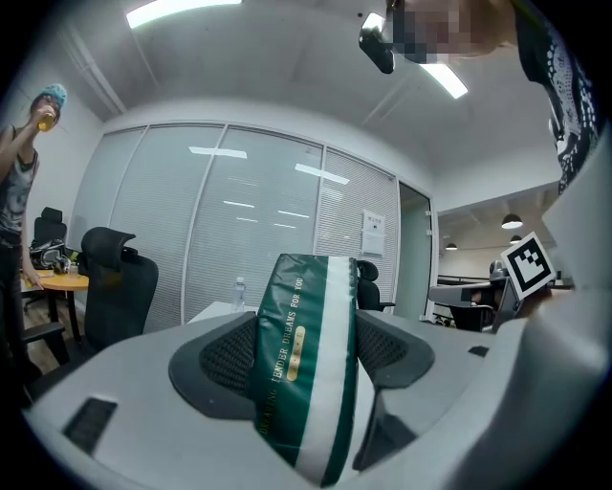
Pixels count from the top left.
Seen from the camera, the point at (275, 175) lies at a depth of 128.2 cm.
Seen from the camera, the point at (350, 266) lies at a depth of 10.0 cm.
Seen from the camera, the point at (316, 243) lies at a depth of 131.2 cm.
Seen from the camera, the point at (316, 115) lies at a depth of 148.3 cm.
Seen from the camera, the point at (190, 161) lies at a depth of 107.4 cm.
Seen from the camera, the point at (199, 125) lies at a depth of 110.8 cm.
